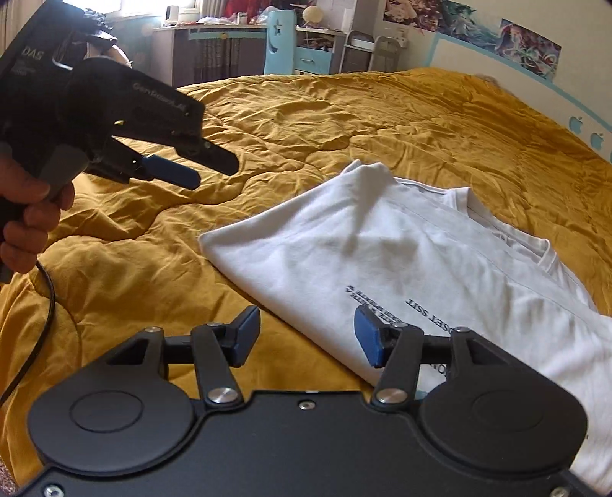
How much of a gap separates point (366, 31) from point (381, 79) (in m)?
0.888

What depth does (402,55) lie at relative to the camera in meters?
1.527

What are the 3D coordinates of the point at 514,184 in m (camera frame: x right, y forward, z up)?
(0.472, 0.517, 0.143)

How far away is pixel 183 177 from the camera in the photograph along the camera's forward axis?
17.4 centimetres

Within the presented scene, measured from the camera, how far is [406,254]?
0.265m

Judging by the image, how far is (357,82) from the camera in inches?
35.94

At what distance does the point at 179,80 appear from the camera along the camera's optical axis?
5.619ft

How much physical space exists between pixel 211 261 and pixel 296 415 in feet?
0.614

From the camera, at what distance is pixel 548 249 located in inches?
12.70

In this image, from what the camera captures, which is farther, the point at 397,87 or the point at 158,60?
the point at 158,60

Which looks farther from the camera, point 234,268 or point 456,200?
point 456,200

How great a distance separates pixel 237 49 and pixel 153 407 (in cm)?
280.5

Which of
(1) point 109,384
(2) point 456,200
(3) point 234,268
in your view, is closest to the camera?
(1) point 109,384

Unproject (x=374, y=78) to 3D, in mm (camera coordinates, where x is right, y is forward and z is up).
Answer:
(292, 1073, 742)

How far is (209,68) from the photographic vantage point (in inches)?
80.33

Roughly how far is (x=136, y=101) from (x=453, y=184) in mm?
458

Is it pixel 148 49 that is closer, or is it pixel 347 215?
pixel 347 215

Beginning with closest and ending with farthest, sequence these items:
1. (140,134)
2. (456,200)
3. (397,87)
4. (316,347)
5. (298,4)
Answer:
1. (140,134)
2. (316,347)
3. (456,200)
4. (397,87)
5. (298,4)

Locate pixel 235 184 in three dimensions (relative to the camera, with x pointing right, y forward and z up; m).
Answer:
(-0.086, 0.320, 0.073)

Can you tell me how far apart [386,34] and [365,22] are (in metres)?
0.174

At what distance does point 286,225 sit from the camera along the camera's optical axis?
270mm

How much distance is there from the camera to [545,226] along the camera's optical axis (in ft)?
1.320

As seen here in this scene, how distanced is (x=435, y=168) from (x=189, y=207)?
0.403 metres
